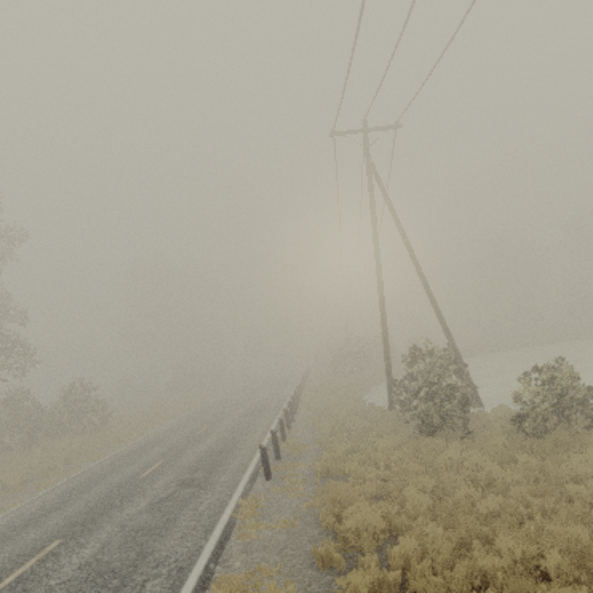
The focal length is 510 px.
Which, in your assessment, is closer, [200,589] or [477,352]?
[200,589]

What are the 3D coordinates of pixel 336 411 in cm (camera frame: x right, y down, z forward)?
(190, 545, 2300)

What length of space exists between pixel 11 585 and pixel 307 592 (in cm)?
556

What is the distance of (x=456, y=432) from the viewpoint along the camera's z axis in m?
14.7

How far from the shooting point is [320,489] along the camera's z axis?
12.2 metres

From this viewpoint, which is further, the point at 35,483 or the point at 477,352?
the point at 477,352

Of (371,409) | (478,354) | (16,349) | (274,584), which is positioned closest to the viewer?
(274,584)

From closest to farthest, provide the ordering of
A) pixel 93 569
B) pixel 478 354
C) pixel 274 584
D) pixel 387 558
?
pixel 274 584 → pixel 387 558 → pixel 93 569 → pixel 478 354

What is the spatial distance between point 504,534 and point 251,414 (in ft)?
70.6

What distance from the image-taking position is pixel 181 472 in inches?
628

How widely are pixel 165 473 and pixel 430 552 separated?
431 inches

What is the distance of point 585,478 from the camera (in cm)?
946

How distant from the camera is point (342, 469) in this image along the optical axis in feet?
43.0

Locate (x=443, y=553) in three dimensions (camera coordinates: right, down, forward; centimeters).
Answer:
(227, 398, 719)

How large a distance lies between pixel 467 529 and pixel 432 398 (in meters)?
7.18

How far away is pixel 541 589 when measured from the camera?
17.6 ft

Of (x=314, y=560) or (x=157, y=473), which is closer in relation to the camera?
(x=314, y=560)

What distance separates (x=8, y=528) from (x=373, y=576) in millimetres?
10891

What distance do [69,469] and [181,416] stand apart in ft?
41.5

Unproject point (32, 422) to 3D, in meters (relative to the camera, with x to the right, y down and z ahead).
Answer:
(-15.14, 7.59, 30.33)
